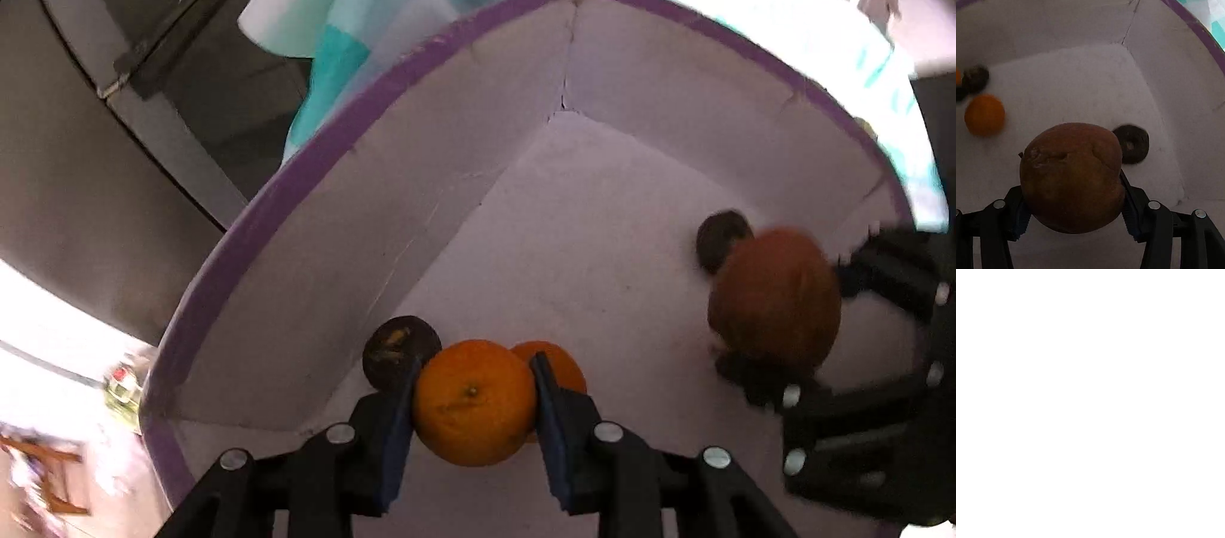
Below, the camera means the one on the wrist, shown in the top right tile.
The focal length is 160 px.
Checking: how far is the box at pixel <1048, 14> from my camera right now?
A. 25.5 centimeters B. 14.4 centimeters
B
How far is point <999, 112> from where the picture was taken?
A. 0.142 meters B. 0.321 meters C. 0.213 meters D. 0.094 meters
A
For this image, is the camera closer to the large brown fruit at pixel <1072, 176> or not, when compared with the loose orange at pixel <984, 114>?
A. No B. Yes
B
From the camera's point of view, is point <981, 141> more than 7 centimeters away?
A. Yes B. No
A
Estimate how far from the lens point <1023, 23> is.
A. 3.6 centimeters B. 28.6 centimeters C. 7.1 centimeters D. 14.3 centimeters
D
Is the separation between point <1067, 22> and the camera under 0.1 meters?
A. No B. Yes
A
